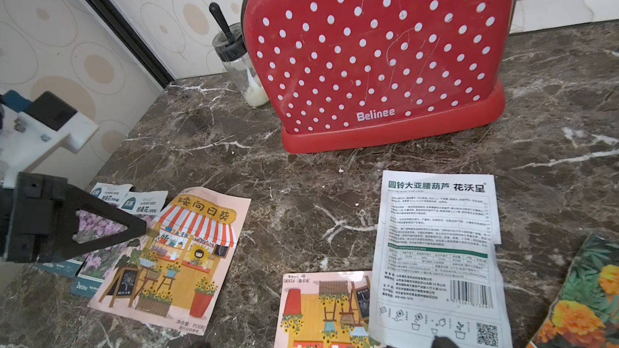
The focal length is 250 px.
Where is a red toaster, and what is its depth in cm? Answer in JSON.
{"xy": [376, 63], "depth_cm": 24.3}
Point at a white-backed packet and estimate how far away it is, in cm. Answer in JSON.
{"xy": [438, 257], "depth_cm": 23.8}
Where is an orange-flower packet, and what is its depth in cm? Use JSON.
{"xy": [615, 328], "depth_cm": 17.8}
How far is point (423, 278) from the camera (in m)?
0.234
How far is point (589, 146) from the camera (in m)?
0.249
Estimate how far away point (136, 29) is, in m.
0.614
